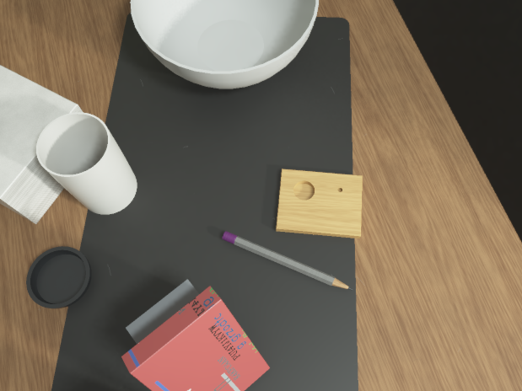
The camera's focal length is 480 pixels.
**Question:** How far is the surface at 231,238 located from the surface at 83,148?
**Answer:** 0.167 meters

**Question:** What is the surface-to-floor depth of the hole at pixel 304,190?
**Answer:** 0.007 meters

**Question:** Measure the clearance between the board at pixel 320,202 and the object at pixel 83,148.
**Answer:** 0.145 meters

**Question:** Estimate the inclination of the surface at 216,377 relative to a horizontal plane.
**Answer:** 63 degrees

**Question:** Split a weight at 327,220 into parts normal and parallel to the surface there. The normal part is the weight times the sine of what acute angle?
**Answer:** 90 degrees

